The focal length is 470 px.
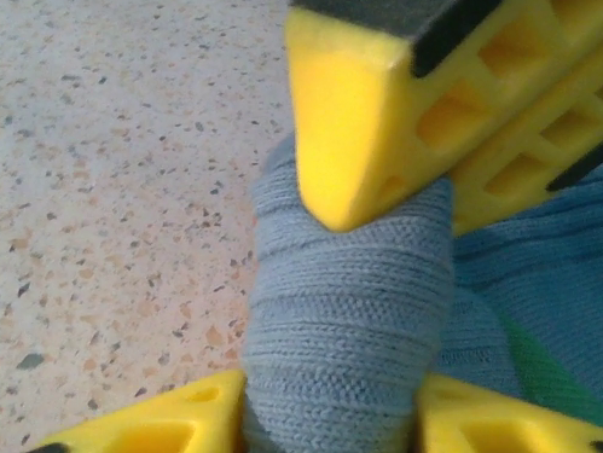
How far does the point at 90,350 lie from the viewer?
0.112 m

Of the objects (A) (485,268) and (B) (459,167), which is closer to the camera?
(B) (459,167)

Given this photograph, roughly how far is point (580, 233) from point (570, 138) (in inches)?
3.71

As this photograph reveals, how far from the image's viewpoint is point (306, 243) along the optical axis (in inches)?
3.41

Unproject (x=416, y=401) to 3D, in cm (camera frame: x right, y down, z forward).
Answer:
(1.9, 3.0, 7.9)

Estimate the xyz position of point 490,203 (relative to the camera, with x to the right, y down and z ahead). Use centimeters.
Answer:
(3.6, -0.4, 8.9)

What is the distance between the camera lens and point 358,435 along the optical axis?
0.234 feet

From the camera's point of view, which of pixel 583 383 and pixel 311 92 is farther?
pixel 583 383

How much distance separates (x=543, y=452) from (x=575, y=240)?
11.3 centimetres

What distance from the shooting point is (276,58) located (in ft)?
0.656

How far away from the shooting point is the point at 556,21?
0.200 ft

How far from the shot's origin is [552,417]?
0.069m

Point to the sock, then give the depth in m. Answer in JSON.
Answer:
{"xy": [340, 298], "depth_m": 0.077}

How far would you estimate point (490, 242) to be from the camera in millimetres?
149

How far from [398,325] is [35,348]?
0.085 meters

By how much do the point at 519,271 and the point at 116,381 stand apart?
0.117 metres

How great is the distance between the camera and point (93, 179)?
0.141 m

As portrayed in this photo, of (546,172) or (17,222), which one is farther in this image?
(17,222)
